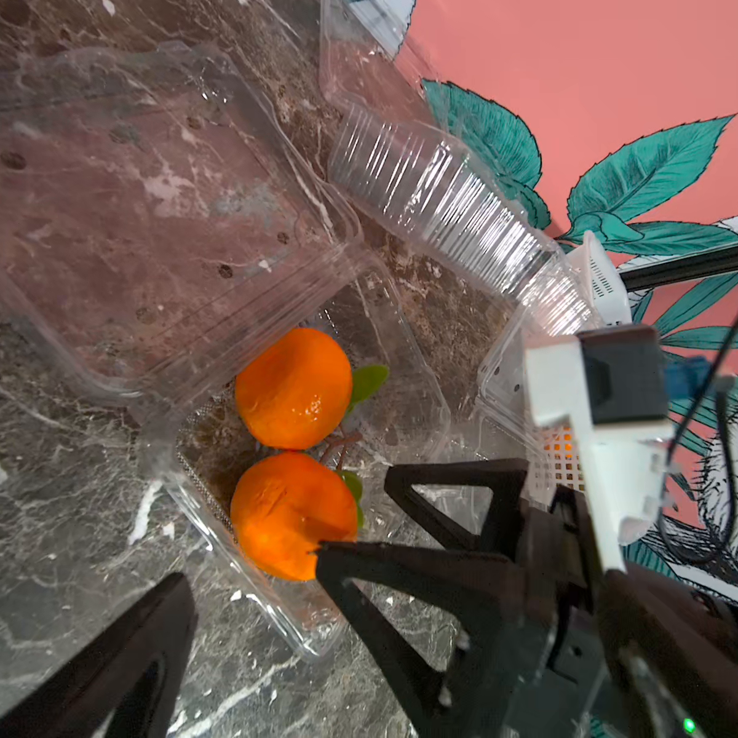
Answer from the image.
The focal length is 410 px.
The gripper-frame move from the fingertips to the container at (112, 178) is 5.2 inches left, 2.8 inches up and 5.8 inches forward.
Lining my fingers up with the orange at (293, 508) takes a sideways move of 1.7 inches left.
The approach depth from the fingertips to the orange at (293, 508) is about 3.0 inches.
